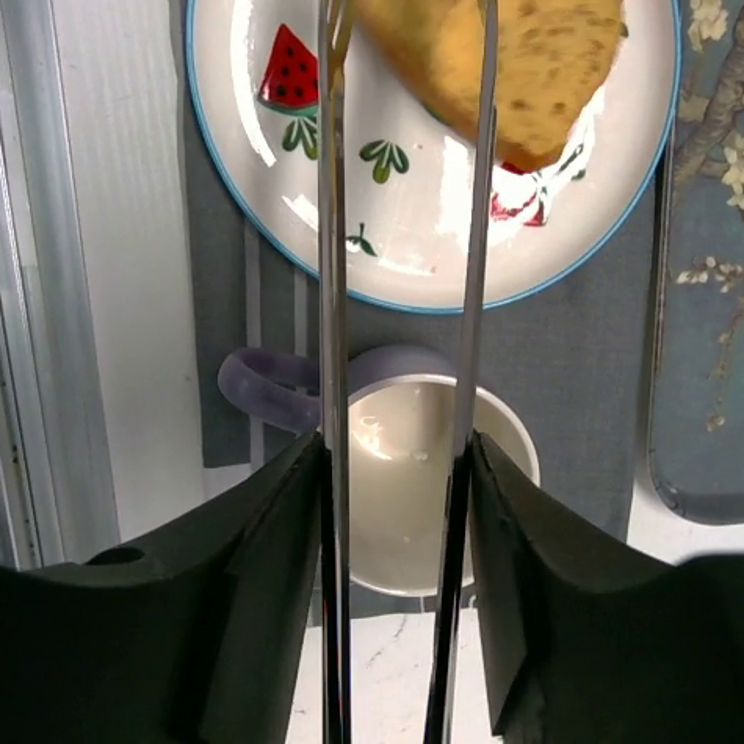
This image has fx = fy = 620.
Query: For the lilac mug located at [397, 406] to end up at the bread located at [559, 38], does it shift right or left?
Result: Right.
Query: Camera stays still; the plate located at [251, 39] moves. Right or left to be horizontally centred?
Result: Right.
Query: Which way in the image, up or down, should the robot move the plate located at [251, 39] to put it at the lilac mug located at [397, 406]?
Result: Down.
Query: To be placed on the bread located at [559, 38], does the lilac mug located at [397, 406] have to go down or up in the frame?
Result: Up.
